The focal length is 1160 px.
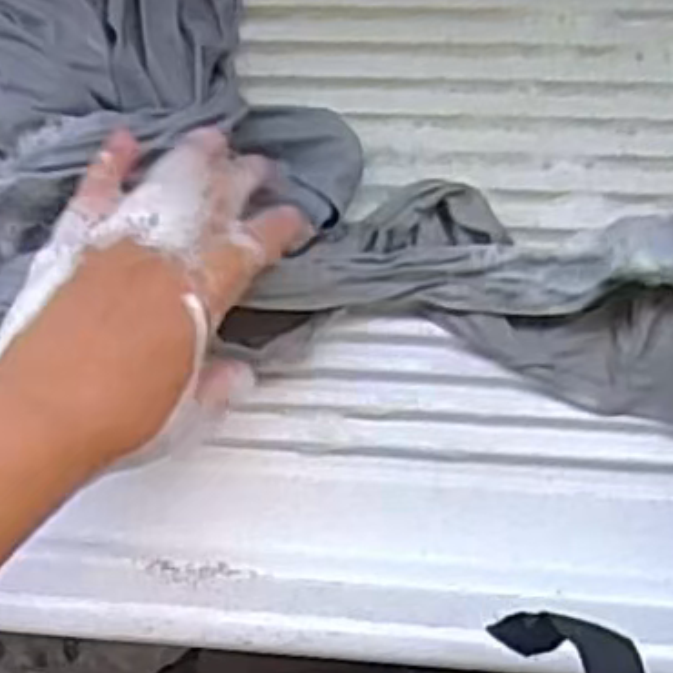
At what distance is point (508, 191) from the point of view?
542 mm

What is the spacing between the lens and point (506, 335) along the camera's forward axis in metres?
0.52

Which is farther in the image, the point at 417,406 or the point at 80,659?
the point at 80,659

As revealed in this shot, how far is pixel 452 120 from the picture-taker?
54.9 centimetres

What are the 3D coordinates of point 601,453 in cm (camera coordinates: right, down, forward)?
(11.7, 5.2, 51.9)

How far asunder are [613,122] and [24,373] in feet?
0.96

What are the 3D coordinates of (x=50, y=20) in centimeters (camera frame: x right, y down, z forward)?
(-12.5, -13.7, 50.8)

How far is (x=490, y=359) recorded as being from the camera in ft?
1.73

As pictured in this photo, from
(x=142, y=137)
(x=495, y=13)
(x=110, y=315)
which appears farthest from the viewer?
(x=495, y=13)

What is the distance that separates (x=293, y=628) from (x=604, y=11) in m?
0.32

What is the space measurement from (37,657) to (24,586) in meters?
0.84

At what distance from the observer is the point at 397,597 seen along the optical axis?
500 millimetres

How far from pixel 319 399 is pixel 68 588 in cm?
14.2

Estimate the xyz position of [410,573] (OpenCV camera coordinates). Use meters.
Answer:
(0.033, 0.105, 0.514)

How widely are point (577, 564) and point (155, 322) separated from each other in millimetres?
224

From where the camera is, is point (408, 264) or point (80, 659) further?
point (80, 659)

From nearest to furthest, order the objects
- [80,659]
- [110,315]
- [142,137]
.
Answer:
[110,315], [142,137], [80,659]

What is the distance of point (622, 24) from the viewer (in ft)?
1.80

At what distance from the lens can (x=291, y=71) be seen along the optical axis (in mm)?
555

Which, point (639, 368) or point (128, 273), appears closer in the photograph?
point (128, 273)

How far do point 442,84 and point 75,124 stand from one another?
0.562 ft

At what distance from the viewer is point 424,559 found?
523 mm

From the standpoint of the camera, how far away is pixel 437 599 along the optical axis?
49.5 cm
